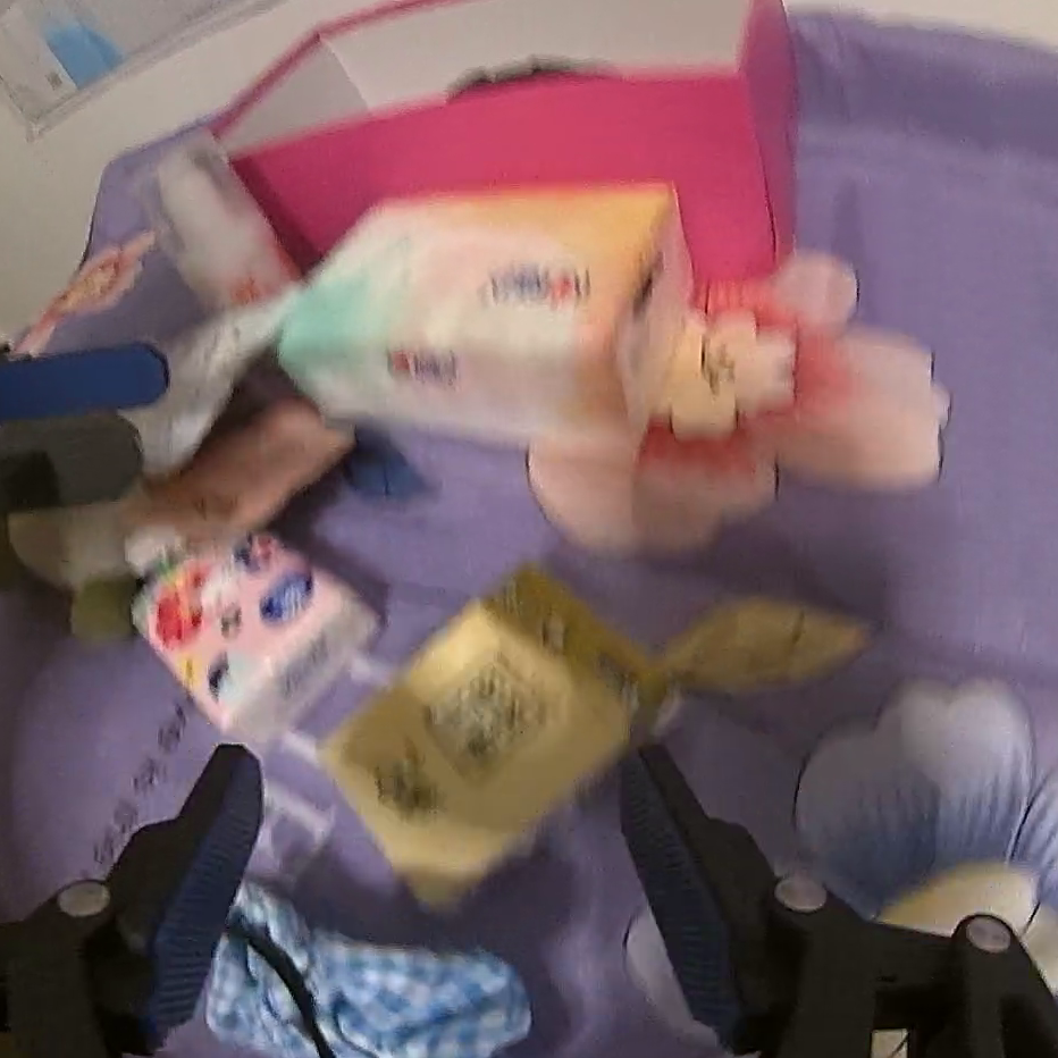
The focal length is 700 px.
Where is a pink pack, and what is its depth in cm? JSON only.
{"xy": [251, 632], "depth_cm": 19.6}
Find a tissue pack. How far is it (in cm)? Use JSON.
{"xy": [489, 315], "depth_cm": 18.9}
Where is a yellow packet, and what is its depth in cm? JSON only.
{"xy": [489, 735], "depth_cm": 15.5}
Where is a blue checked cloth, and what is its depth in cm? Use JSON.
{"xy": [399, 1018], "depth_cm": 13.9}
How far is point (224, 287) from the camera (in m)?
0.27
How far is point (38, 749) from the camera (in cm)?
24.6
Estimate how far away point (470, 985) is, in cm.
13.8
